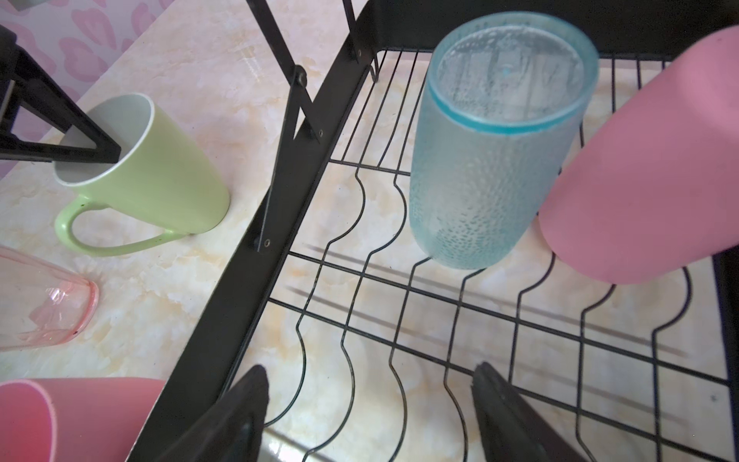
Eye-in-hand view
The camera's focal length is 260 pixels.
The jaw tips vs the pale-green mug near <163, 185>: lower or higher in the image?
lower
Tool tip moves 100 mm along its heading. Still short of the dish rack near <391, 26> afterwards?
yes
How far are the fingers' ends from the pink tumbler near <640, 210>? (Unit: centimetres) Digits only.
13.9
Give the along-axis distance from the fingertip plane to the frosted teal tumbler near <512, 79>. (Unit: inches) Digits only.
1.8
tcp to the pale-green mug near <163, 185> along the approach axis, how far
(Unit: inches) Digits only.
5.4
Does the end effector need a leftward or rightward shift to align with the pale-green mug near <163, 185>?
left
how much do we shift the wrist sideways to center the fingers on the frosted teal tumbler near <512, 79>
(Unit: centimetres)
5.4 right
